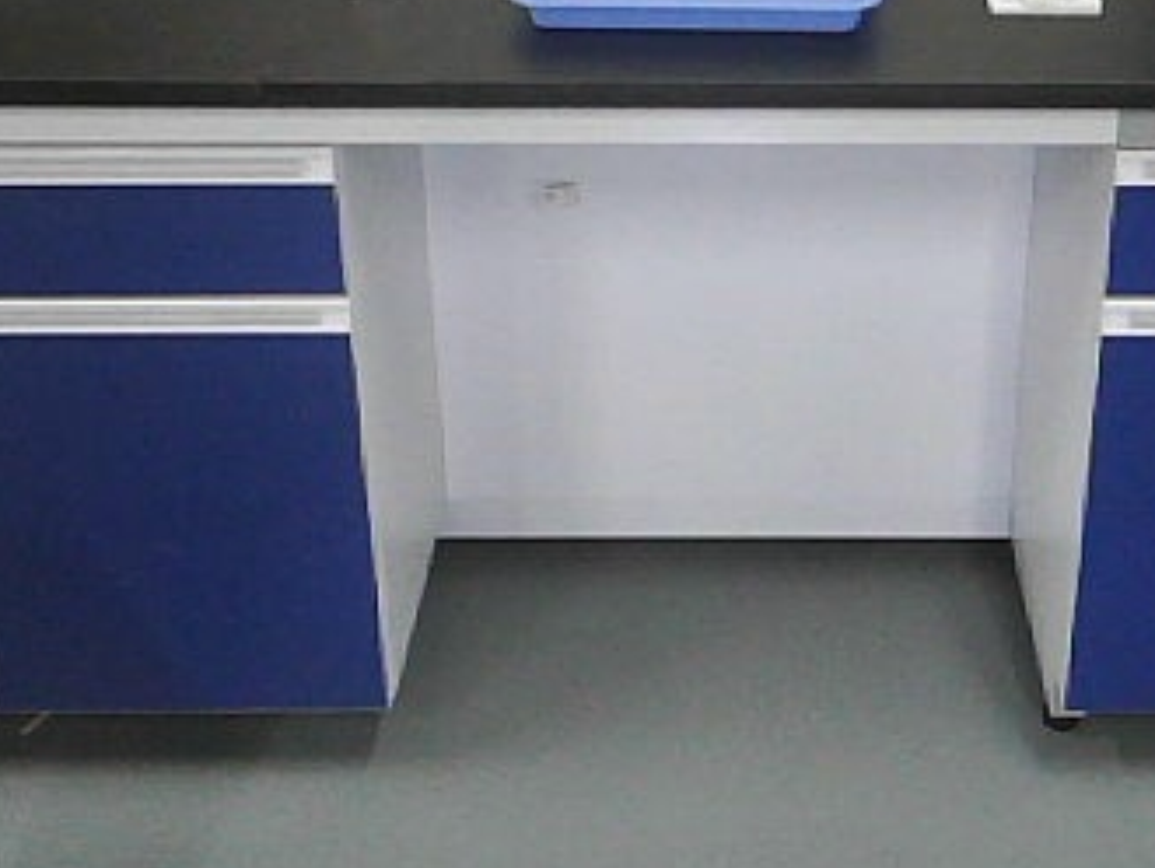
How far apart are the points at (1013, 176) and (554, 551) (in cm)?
71.4
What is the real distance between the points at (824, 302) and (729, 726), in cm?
46.1
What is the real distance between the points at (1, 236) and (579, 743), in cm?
77.3
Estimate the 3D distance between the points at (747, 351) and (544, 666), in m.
0.42
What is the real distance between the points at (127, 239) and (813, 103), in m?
0.61
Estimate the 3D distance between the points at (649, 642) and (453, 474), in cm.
29.9
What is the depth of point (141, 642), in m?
1.70
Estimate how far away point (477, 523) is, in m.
2.03
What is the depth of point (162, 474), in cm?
161.5
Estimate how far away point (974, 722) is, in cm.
181.9
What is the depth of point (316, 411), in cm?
156.6
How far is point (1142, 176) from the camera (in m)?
1.45
